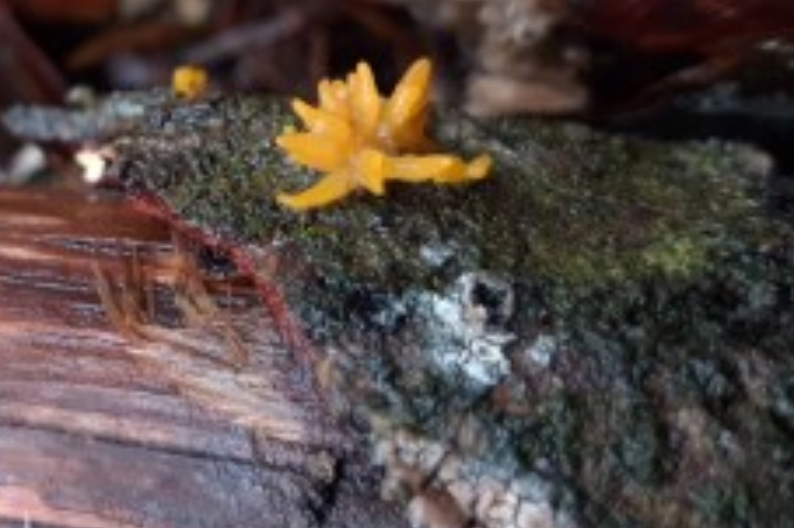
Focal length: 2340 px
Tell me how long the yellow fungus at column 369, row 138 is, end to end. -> 1.4 centimetres
